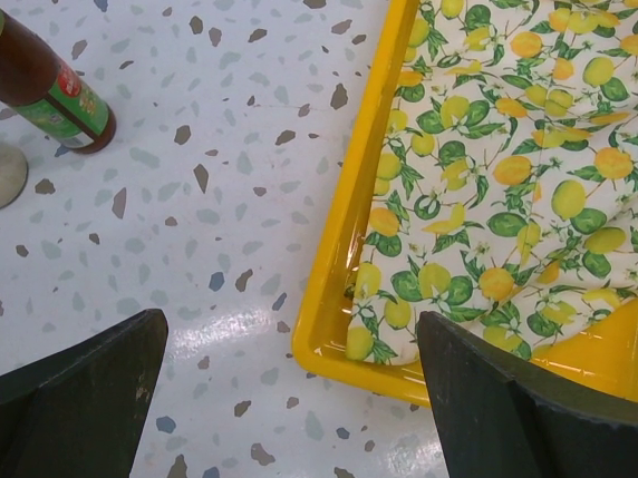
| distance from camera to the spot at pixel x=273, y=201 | 36 cm |
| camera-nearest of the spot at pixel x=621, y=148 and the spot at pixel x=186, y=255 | the spot at pixel x=621, y=148 |
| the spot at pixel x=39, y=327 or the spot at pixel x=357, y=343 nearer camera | the spot at pixel x=357, y=343 |
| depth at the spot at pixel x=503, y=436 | 8 cm |
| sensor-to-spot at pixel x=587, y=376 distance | 31 cm |
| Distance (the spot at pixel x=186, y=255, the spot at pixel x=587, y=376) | 31 cm |
